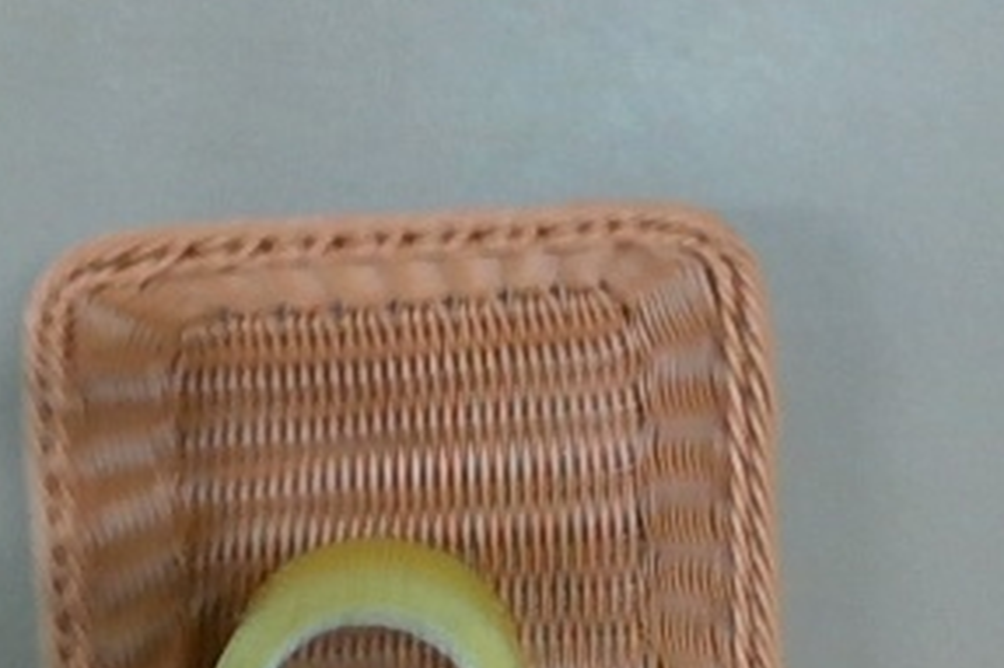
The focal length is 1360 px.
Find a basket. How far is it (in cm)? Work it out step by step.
Location: (522, 393)
Edges: (51, 661), (779, 635)
Apparent size = sqrt((779 - 51)**2 + (661 - 635)**2) = 728 px
Real size ~ 24.4 cm
Distance = focal length * real size / apparent size = 1360 * 24.4 / 728 = 45.6 cm
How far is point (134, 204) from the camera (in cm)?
49.7
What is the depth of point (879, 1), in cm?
51.4
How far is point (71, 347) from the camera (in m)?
0.450
